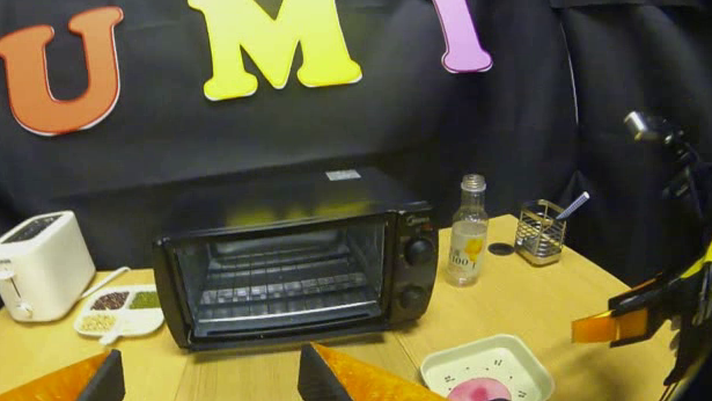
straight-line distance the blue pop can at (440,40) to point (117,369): not in the image
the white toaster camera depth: 39.5 cm
